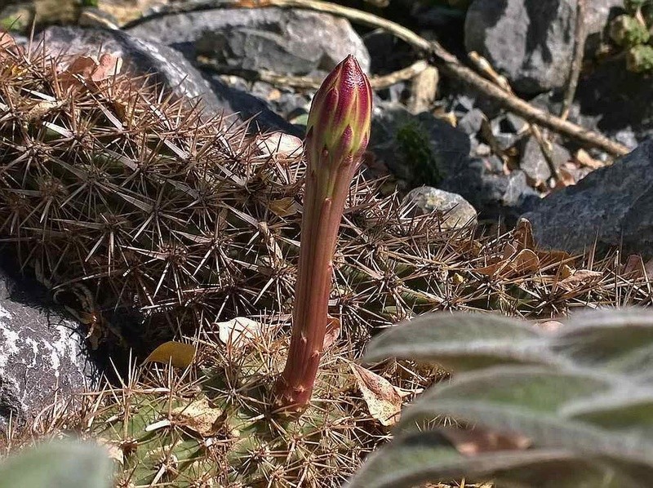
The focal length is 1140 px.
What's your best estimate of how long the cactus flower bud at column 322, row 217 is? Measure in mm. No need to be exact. 106 mm
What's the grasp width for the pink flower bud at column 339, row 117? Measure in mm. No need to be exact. 17 mm
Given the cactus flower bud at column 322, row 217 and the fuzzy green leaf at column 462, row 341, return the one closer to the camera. The fuzzy green leaf
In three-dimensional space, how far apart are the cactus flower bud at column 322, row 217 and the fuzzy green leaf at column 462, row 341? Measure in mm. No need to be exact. 91 mm
